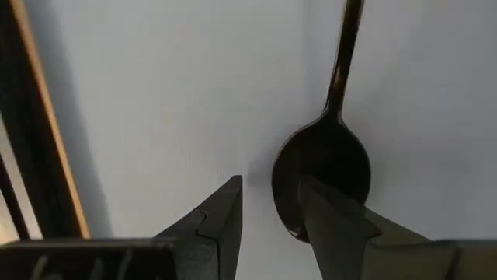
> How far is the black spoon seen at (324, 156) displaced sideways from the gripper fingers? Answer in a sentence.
To line the gripper up with the black spoon seen at (324, 156), it needs to move 0.8 inches right.
